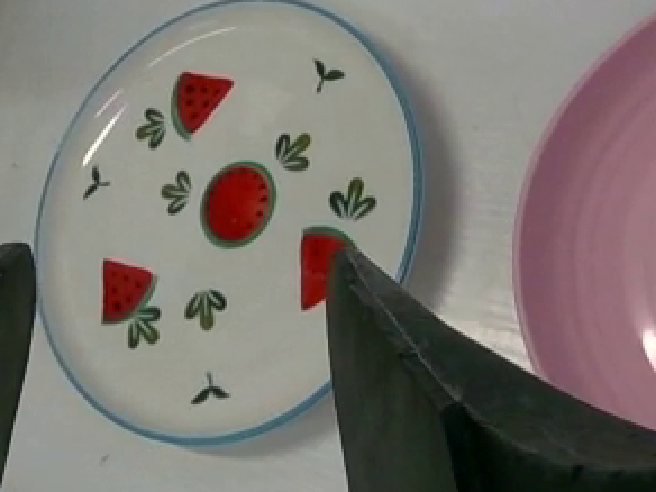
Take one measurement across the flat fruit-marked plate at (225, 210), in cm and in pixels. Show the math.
Physical size ≈ 20.6 cm
Edge pixels: (97, 407), (350, 30)
Size in the image = sqrt((350 - 97)^2 + (407 - 30)^2) = 454 px
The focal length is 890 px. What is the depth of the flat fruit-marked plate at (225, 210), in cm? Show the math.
Distance = focal length * physical size / size in the image = 890 * 20.6 / 454 = 40.4 cm
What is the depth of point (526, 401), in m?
0.082
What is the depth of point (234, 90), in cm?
42.4
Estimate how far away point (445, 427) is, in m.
0.075
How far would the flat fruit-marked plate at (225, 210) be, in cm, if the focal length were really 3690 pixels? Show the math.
Distance = focal length * physical size / size in the image = 3690 * 20.6 / 454 = 167.4 cm
